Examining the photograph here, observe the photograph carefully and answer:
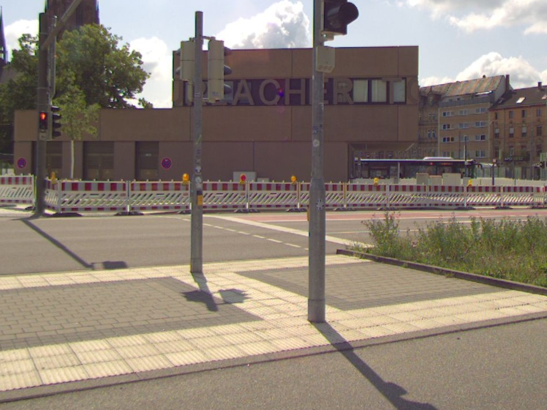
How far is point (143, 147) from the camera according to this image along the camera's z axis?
32.8 metres

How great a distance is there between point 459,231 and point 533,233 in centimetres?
166

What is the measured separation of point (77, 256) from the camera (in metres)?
9.53

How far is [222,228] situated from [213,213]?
4351 mm

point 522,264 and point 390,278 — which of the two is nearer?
point 390,278

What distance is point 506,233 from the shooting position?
10194mm

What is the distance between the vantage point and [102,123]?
3273 centimetres

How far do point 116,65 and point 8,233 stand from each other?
68955mm

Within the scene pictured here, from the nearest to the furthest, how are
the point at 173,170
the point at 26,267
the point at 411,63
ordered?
the point at 26,267 < the point at 411,63 < the point at 173,170

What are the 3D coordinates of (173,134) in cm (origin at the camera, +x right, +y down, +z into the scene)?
(-531, -360, 3214)

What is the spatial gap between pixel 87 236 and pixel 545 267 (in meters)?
8.06

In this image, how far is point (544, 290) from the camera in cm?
705

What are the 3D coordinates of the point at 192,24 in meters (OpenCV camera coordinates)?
(-1.12, -2.40, 8.23)

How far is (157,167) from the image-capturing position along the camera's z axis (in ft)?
106

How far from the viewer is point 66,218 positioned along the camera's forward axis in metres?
15.4

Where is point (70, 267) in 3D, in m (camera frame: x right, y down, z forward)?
(-2.89, 0.85, 8.75)

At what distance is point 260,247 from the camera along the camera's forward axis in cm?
1112

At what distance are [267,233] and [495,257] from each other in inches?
220

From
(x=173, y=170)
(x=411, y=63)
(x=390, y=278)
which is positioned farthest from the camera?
(x=173, y=170)

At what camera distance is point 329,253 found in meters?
10.2

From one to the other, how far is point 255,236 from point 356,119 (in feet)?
63.3

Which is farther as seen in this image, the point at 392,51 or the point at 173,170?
the point at 173,170

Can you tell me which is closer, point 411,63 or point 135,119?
point 411,63
